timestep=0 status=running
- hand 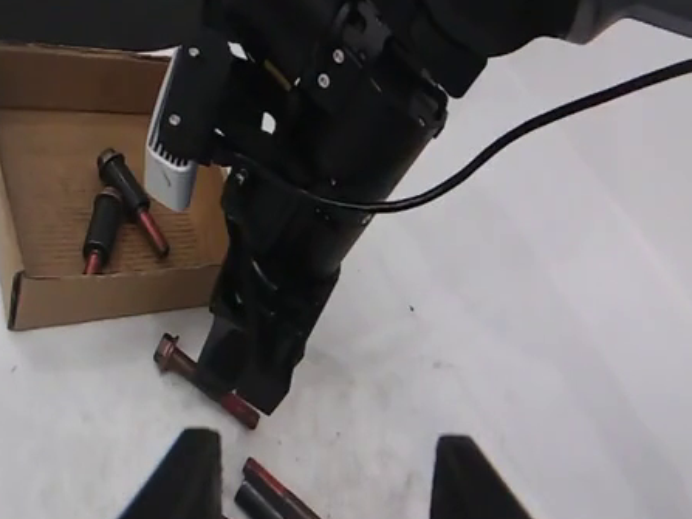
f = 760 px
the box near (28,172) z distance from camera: 44.7 centimetres
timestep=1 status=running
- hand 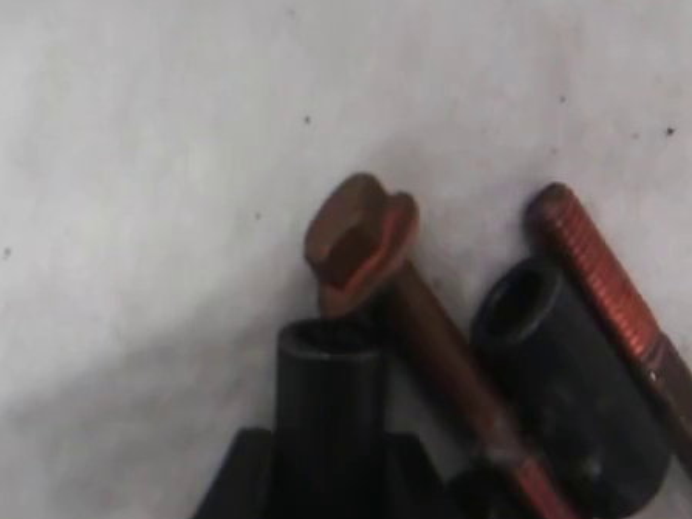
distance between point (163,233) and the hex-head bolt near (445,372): 4.6 centimetres
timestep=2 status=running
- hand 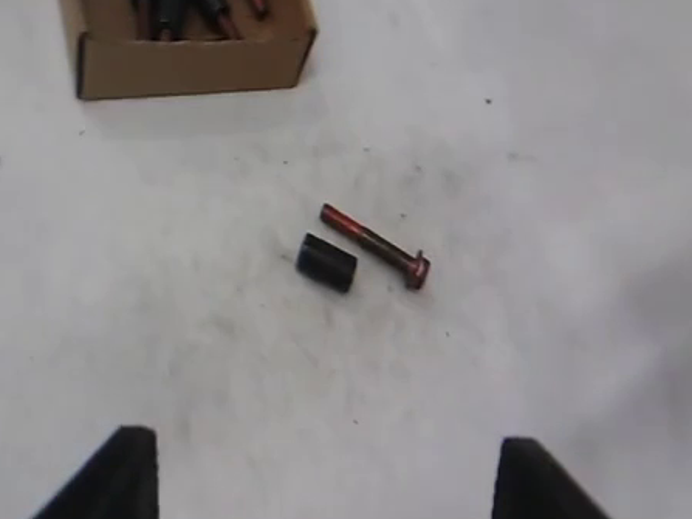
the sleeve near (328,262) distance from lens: 35.7 centimetres
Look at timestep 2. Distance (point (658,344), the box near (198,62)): 28.9 centimetres
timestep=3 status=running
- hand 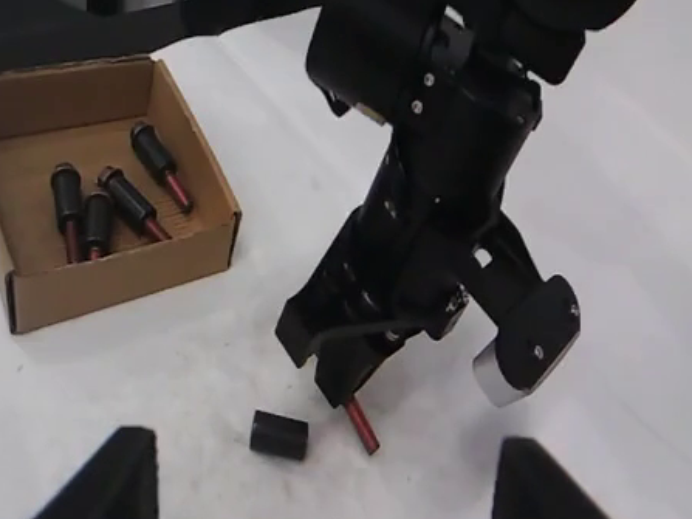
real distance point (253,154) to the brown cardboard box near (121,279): 16.9 centimetres
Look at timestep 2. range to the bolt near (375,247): 38.0 centimetres
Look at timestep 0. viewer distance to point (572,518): 45.1 centimetres
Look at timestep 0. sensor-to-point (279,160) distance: 31.3 centimetres
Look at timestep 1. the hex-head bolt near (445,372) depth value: 11.2 centimetres
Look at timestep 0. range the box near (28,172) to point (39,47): 7.8 centimetres
